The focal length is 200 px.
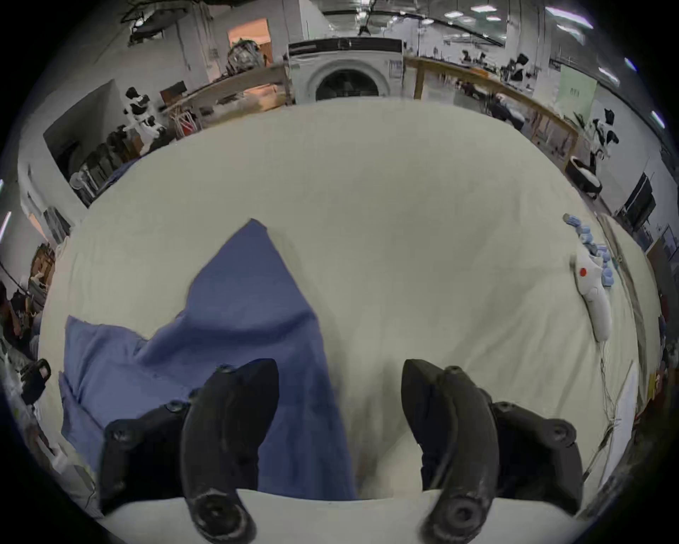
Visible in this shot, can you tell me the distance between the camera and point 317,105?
0.406 metres

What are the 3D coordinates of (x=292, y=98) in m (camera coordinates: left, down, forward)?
(0.259, -0.952, 0.815)

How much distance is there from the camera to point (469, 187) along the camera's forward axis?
216mm

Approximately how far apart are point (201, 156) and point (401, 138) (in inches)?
14.79

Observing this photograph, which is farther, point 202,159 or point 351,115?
point 351,115

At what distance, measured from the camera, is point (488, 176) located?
0.233 metres

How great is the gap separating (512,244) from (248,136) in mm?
473

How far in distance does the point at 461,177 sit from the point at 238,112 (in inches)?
55.49

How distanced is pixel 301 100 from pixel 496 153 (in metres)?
1.026

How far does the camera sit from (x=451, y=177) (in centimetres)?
22.4

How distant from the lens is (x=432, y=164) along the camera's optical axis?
0.238 meters

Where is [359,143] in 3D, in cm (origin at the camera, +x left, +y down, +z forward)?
(-3.1, -19.5, 26.6)

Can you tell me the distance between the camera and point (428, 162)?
0.240 meters

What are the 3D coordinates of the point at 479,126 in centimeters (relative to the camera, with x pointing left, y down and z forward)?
(-39.4, -40.8, 37.5)

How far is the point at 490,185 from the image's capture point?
22.2 centimetres

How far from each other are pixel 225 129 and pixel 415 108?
0.498 m

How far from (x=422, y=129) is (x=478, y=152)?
0.120m

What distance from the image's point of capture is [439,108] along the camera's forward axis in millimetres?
428

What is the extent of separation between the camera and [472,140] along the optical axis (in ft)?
1.003
